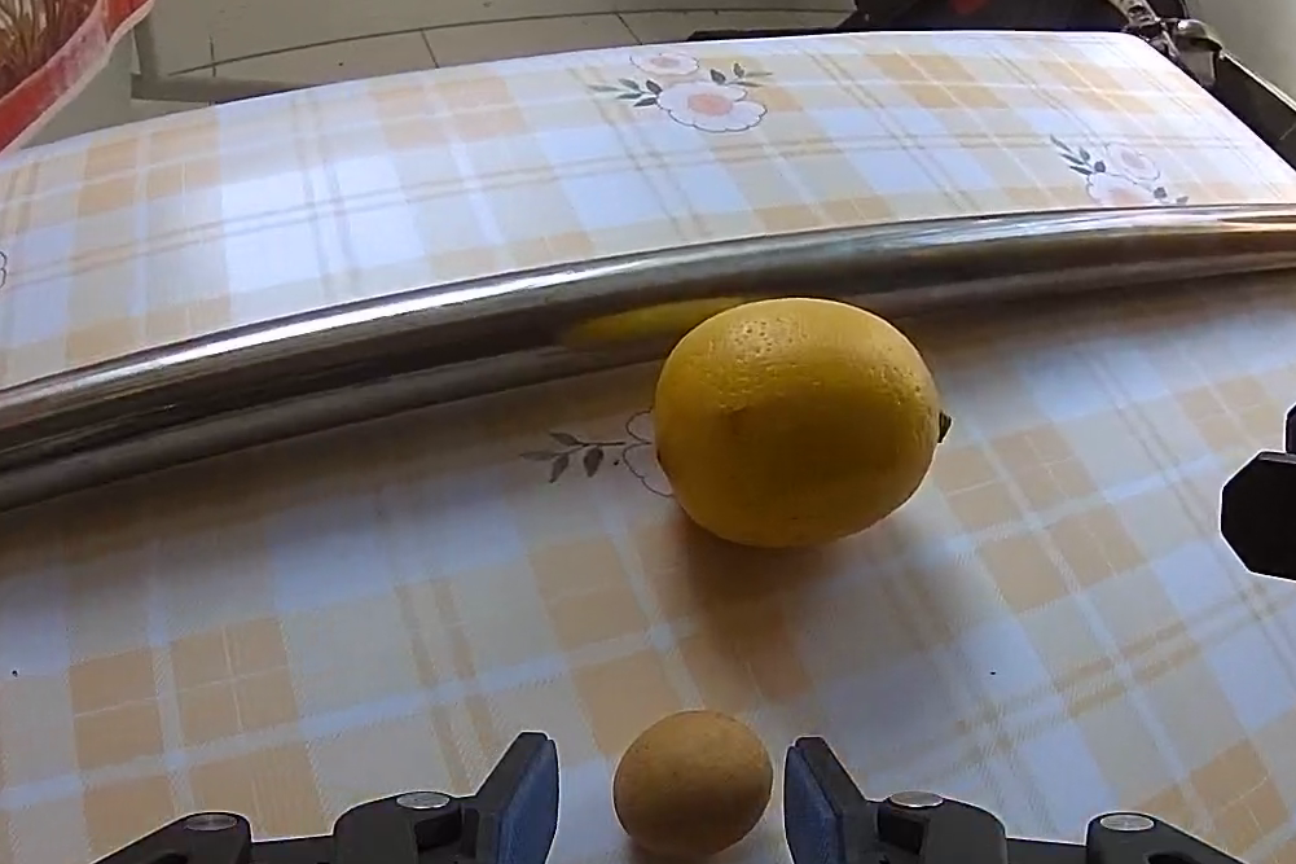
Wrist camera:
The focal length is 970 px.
Q1. How wide does the yellow fruit at [795, 416] measure (meters)? No need to be exact. Just the number.
A1. 0.06

